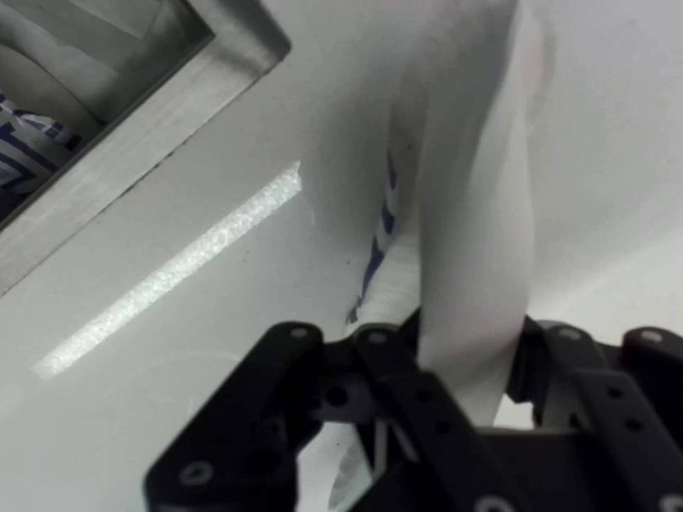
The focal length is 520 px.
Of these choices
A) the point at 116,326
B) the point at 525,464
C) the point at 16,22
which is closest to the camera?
the point at 525,464

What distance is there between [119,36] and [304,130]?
8.99 inches

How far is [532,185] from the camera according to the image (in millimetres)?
179

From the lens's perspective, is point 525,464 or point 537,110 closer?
point 525,464

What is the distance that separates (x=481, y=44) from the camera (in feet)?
0.508

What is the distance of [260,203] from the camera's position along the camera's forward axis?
0.187 metres

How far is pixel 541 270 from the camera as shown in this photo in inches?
7.59

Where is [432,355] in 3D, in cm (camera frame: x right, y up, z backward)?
(2.4, -2.6, -13.7)

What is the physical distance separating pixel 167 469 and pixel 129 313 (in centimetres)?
13.5

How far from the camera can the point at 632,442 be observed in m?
0.081

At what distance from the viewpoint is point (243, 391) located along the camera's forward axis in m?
0.105

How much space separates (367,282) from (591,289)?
0.085 meters

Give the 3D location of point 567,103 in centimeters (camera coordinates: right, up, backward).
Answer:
(7.3, 4.9, -16.7)

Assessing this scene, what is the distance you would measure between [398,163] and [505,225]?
5.0cm

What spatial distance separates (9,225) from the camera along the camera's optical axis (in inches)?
7.52

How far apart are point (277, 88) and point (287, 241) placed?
5.4 centimetres

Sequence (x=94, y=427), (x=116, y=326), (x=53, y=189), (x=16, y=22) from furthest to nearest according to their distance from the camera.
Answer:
(x=16, y=22)
(x=94, y=427)
(x=116, y=326)
(x=53, y=189)

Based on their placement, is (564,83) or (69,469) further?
(69,469)

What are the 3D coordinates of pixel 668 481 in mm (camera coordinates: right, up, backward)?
(46, -32, -71)

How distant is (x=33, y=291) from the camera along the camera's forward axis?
0.671ft

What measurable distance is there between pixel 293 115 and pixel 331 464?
16.0 cm

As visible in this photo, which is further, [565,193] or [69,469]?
[69,469]

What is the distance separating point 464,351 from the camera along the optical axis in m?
0.139
